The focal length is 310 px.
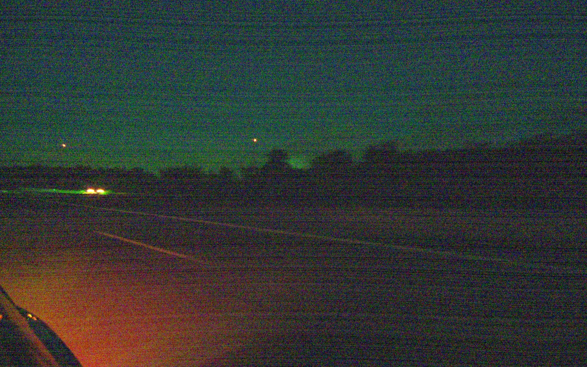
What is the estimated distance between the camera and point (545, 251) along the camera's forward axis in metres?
6.65

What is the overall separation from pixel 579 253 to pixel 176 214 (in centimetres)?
1611

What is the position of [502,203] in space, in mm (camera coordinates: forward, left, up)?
(25173, -17619, -1708)

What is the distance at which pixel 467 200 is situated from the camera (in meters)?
28.1

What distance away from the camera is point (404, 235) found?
29.5ft

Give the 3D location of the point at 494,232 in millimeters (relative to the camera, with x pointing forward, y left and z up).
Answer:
(7603, -5125, -1222)

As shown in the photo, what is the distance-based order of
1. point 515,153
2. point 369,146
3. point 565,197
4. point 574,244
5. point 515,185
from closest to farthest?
1. point 574,244
2. point 565,197
3. point 515,185
4. point 515,153
5. point 369,146

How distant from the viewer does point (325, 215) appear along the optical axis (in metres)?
11.1

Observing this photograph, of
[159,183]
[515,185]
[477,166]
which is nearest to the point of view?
[515,185]

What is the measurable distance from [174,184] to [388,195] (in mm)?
43572

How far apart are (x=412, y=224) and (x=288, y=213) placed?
494cm

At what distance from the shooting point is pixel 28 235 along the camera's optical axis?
9776mm

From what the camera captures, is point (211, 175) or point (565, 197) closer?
point (565, 197)

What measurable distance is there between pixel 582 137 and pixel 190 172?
74544 millimetres

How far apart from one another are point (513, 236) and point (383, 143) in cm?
7350

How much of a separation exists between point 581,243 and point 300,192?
34678mm

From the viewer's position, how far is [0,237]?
9.46 metres

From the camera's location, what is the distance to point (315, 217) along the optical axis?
37.4ft

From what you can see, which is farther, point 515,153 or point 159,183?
point 159,183

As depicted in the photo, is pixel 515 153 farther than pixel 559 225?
Yes

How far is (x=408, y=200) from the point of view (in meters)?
30.4

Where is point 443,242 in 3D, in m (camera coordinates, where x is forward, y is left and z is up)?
(7.71, -3.91, -1.48)

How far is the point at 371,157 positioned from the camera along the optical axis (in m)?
76.4
